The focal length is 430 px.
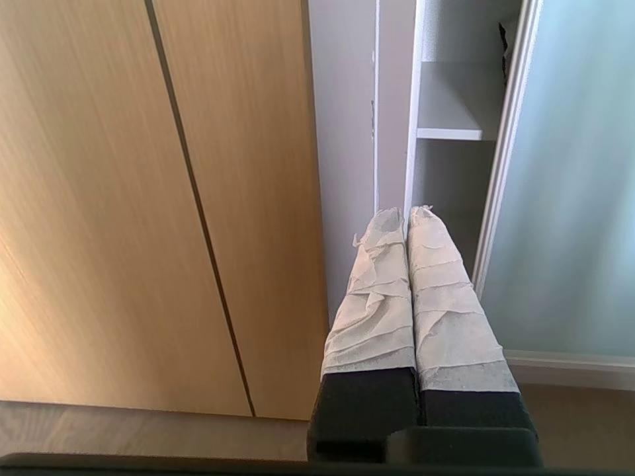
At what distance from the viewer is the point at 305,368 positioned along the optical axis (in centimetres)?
82.7

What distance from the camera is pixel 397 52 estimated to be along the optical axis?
60.5cm

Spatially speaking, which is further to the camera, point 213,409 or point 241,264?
point 213,409

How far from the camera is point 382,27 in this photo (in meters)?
0.591

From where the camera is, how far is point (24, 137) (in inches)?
23.62

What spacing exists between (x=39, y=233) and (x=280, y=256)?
0.369 metres

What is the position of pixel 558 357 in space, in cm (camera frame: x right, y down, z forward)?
(53.1, 26.4, 90.5)

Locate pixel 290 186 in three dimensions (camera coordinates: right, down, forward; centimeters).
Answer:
(-3.5, -6.8, 58.5)

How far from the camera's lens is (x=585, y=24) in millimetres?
541

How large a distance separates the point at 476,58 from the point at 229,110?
82.7cm

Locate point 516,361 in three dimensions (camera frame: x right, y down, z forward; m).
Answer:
(0.439, 0.275, 0.917)

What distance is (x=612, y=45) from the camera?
547 mm

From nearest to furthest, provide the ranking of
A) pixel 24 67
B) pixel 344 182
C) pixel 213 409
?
pixel 24 67
pixel 344 182
pixel 213 409

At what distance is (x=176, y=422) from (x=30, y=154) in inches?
24.58

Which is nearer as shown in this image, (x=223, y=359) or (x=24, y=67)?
(x=24, y=67)

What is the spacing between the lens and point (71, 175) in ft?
2.050

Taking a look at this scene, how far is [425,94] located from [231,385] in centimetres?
72.7

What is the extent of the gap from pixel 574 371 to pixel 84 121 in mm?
1016

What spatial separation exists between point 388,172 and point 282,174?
0.208 meters

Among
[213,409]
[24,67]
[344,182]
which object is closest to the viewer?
[24,67]

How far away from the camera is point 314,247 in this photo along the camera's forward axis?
635 mm

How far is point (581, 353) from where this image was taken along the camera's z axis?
888 mm

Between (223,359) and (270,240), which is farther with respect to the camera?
(223,359)
